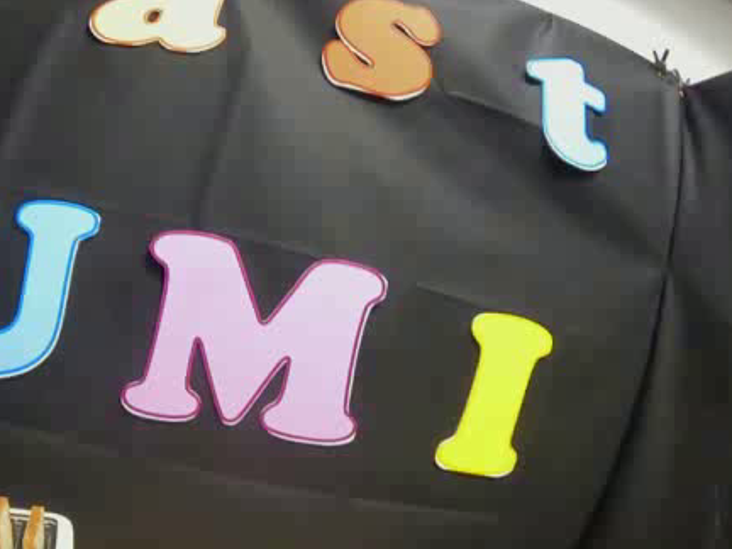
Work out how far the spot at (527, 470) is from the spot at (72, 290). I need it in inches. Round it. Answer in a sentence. A straight line from the spot at (527, 470) to the spot at (72, 290) would be 31 inches long.
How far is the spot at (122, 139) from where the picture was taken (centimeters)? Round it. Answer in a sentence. The z-distance from the camera to the spot at (122, 139) is 75 centimeters.
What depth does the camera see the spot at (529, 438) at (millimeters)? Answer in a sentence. Measured from the camera, the spot at (529, 438) is 877 millimeters away.
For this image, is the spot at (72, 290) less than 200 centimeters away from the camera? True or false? True
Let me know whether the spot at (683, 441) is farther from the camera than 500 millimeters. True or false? True
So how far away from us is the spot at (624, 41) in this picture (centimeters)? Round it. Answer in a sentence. Seen from the camera, the spot at (624, 41) lies at a depth of 115 centimeters.
